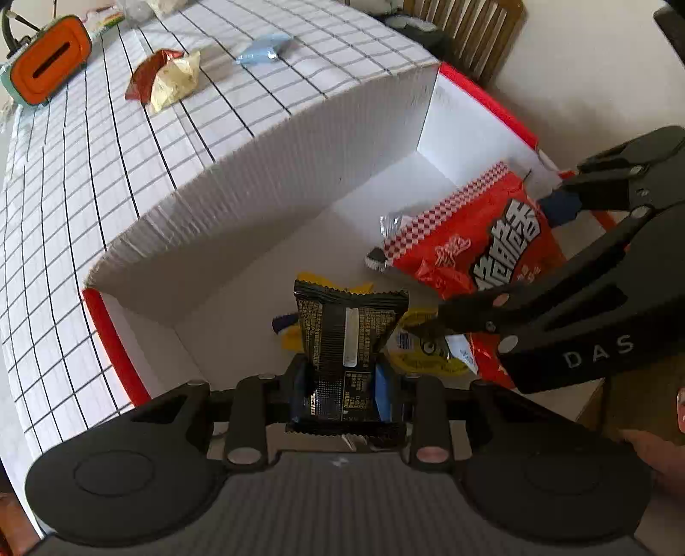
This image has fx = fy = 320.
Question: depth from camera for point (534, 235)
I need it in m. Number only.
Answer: 0.148

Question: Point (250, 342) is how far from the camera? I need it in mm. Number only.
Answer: 232

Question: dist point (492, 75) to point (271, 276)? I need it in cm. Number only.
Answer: 104.2

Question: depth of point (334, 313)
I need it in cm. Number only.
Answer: 13.7

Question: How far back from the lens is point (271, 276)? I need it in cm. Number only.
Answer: 24.7

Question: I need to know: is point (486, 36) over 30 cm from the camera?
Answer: yes

